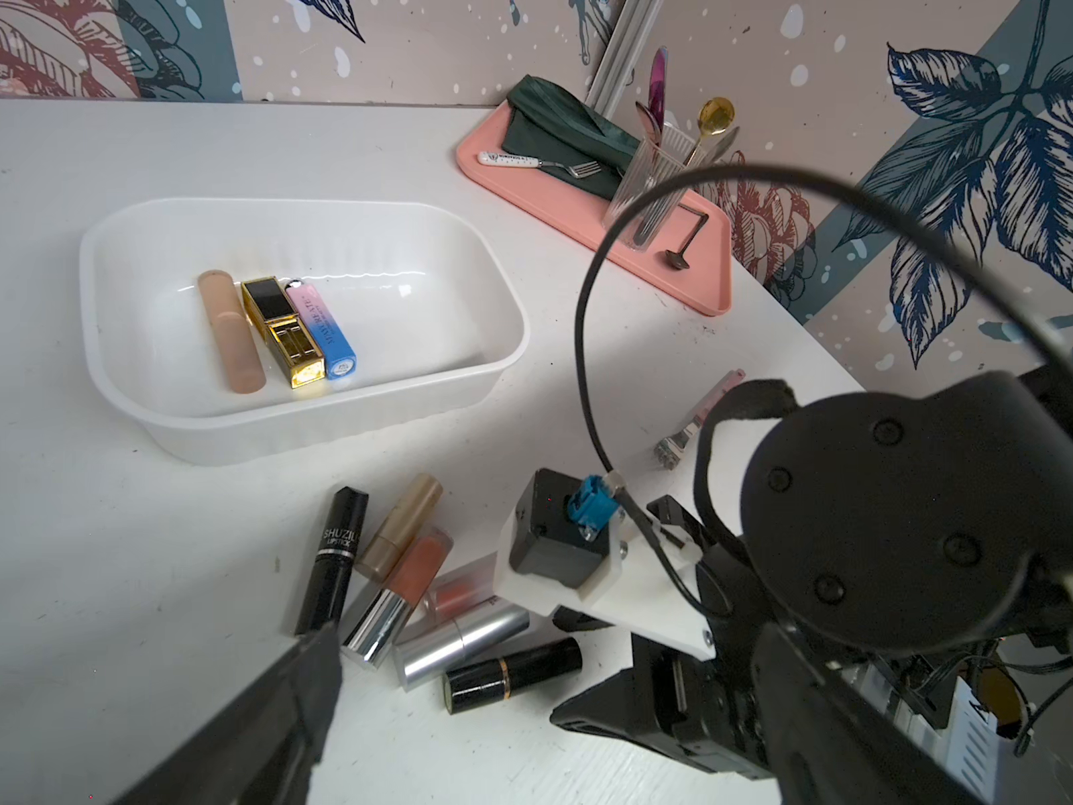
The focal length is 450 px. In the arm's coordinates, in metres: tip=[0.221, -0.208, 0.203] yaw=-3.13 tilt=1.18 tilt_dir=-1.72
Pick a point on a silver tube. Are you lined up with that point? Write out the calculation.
Silver tube: pixel (465, 644)
Going straight down, the gripper lands at: (412, 731)
Offset right in the image ≈ 0.018 m
Offset up in the image ≈ 0.037 m
Image right, in the arm's axes = (cos(yaw), sin(yaw)) = (cos(-3.13), sin(-3.13)) = (-1.000, -0.012)
Image up, in the arm's axes = (-sin(yaw), cos(yaw)) = (0.012, -1.000)
Move = offset right × image right + offset up × image up = 0.018 × (-1.000, -0.012) + 0.037 × (0.012, -1.000) = (-0.018, -0.037) m
New position = tip + move = (0.221, -0.208) + (-0.018, -0.037) = (0.203, -0.245) m
Distance to move = √((-0.018)² + (-0.037)²) = 0.041 m
Lined up (within 0.02 m)? 0.041 ≥ 0.02, so no
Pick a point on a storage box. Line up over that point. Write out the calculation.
Storage box: pixel (121, 231)
Going straight down, the gripper lands at: (412, 731)
Offset right in the image ≈ -0.216 m
Offset up in the image ≈ 0.214 m
Image right, in the arm's axes = (cos(yaw), sin(yaw)) = (cos(-3.13), sin(-3.13)) = (-1.000, -0.012)
Image up, in the arm's axes = (-sin(yaw), cos(yaw)) = (0.012, -1.000)
Move = offset right × image right + offset up × image up = -0.216 × (-1.000, -0.012) + 0.214 × (0.012, -1.000) = (0.219, -0.211) m
New position = tip + move = (0.221, -0.208) + (0.219, -0.211) = (0.440, -0.419) m
Distance to move = √(0.219² + (-0.211)²) = 0.304 m
Lined up before the move (within 0.02 m)? 0.304 ≥ 0.02, so no
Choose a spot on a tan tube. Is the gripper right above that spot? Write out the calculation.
Tan tube: pixel (400, 525)
Going straight down, the gripper lands at: (412, 731)
Offset right in the image ≈ -0.028 m
Offset up in the image ≈ 0.094 m
Image right, in the arm's axes = (cos(yaw), sin(yaw)) = (cos(-3.13), sin(-3.13)) = (-1.000, -0.012)
Image up, in the arm's axes = (-sin(yaw), cos(yaw)) = (0.012, -1.000)
Move = offset right × image right + offset up × image up = -0.028 × (-1.000, -0.012) + 0.094 × (0.012, -1.000) = (0.029, -0.094) m
New position = tip + move = (0.221, -0.208) + (0.029, -0.094) = (0.250, -0.302) m
Distance to move = √(0.029² + (-0.094)²) = 0.098 m
Lined up (within 0.02 m)? 0.098 ≥ 0.02, so no
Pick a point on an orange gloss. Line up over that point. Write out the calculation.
Orange gloss: pixel (403, 586)
Going straight down, the gripper lands at: (412, 731)
Offset right in the image ≈ -0.019 m
Offset up in the image ≈ 0.062 m
Image right, in the arm's axes = (cos(yaw), sin(yaw)) = (cos(-3.13), sin(-3.13)) = (-1.000, -0.012)
Image up, in the arm's axes = (-sin(yaw), cos(yaw)) = (0.012, -1.000)
Move = offset right × image right + offset up × image up = -0.019 × (-1.000, -0.012) + 0.062 × (0.012, -1.000) = (0.020, -0.062) m
New position = tip + move = (0.221, -0.208) + (0.020, -0.062) = (0.241, -0.270) m
Distance to move = √(0.020² + (-0.062)²) = 0.065 m
Lined up before the move (within 0.02 m)? 0.065 ≥ 0.02, so no
